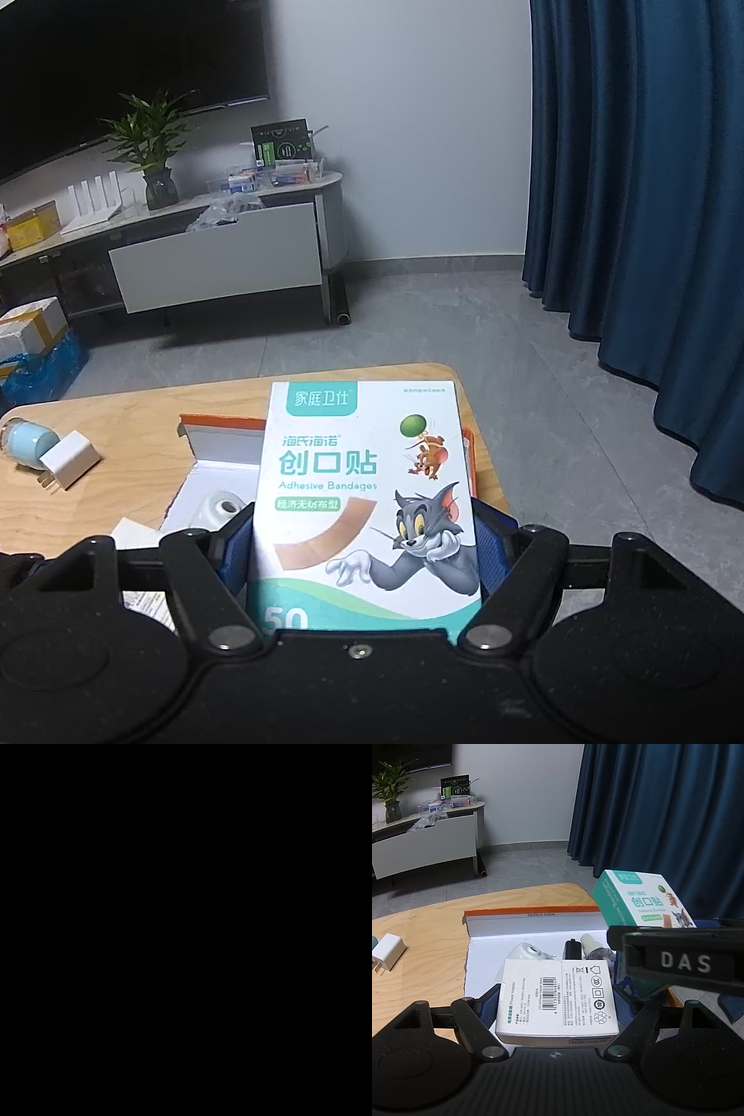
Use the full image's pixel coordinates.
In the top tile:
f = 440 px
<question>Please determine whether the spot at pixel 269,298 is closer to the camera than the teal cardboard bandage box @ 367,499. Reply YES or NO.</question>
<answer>NO</answer>
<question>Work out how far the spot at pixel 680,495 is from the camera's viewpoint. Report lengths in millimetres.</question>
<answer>I'd say 729 mm.</answer>
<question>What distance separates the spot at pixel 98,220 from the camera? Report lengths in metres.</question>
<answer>1.265 m.</answer>
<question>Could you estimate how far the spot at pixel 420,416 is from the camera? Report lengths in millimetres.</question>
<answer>The spot at pixel 420,416 sits about 138 mm away.</answer>
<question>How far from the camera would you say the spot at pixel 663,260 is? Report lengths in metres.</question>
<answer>It's 0.882 m away.</answer>
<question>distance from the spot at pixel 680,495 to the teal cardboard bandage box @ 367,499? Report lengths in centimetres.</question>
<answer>About 91.4 cm.</answer>
